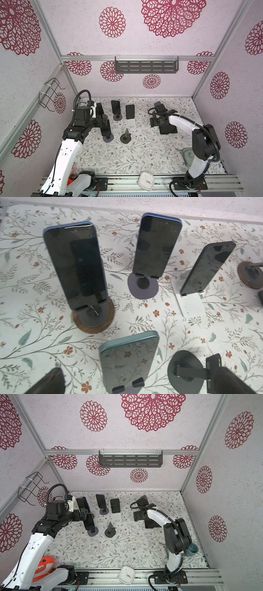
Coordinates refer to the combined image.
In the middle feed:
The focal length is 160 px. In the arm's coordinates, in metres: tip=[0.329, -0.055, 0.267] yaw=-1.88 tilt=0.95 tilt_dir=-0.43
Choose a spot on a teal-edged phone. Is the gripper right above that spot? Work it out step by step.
Teal-edged phone: pixel (128, 361)
Going straight down, the gripper lands at: (122, 375)
Error right in the picture ≈ 0.004 m
Error up in the picture ≈ 0.015 m
Picture right, in the arm's axes = (cos(yaw), sin(yaw)) = (cos(-1.88), sin(-1.88)) = (-0.304, -0.953)
Picture up, in the arm's axes = (-sin(yaw), cos(yaw)) = (0.953, -0.304)
Move = error right · picture right + error up · picture up = 0.004 · (-0.304, -0.953) + 0.015 · (0.953, -0.304) = (0.013, -0.008) m
Goal = tip + move = (0.329, -0.055) + (0.013, -0.008) = (0.342, -0.063) m
Length of the move = √(0.013² + (-0.008)²) = 0.015 m
Lined up (within 0.02 m)? 0.015 < 0.02, so yes
